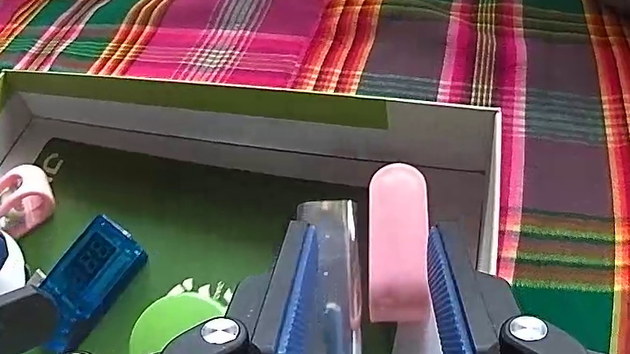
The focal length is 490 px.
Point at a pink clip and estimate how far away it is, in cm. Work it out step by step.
Pixel: (398, 245)
Edge pixels: (398, 163), (398, 323)
Apparent size = 323 − 163 = 160 px
True size ≈ 4.9 cm
Distance from the camera = focal length × true size ÷ apparent size = 490 × 4.9 ÷ 160 = 15.0 cm
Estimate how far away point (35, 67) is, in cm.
26.3
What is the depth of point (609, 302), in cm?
14.2
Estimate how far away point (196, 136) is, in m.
0.197
